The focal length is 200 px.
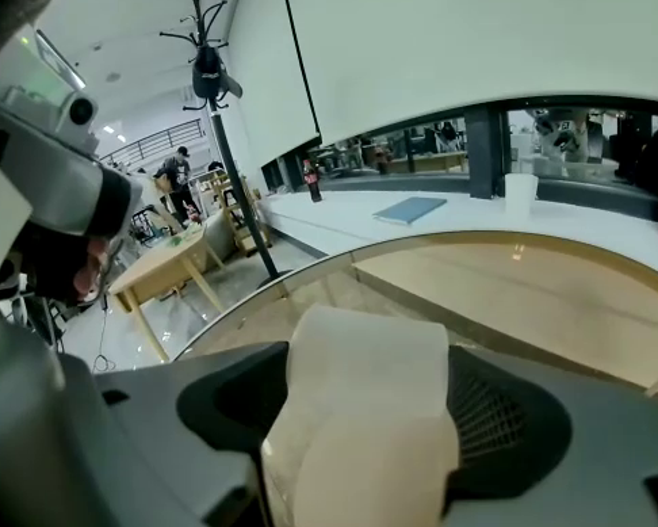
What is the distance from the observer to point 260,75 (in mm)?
1283

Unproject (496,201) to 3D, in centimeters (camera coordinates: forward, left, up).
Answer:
(46.7, -49.3, 18.3)

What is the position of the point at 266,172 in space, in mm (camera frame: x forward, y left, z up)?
(2532, 850, 1165)

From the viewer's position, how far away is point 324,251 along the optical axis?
1.130 m

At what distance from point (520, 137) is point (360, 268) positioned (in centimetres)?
75.7

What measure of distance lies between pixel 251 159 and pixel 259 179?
278 mm

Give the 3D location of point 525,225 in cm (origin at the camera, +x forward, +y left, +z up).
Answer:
(32.4, -43.5, 8.0)

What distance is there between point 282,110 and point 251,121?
0.998 metres

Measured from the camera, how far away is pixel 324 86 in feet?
2.578

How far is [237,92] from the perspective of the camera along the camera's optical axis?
80.6 centimetres

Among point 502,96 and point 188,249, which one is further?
point 188,249

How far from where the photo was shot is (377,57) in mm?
496

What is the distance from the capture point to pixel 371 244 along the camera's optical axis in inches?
12.56

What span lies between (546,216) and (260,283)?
4.676 ft

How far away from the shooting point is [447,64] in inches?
13.46

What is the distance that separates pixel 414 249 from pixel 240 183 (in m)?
0.992

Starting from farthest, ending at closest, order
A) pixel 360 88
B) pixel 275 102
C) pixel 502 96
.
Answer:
pixel 275 102
pixel 360 88
pixel 502 96

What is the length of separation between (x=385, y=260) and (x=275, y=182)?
2631 millimetres

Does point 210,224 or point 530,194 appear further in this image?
point 210,224

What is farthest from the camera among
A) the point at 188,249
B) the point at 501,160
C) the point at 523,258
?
the point at 188,249

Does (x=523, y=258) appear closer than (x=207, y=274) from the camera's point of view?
Yes

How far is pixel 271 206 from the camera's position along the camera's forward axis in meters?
1.798

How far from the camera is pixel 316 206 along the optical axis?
108.3cm
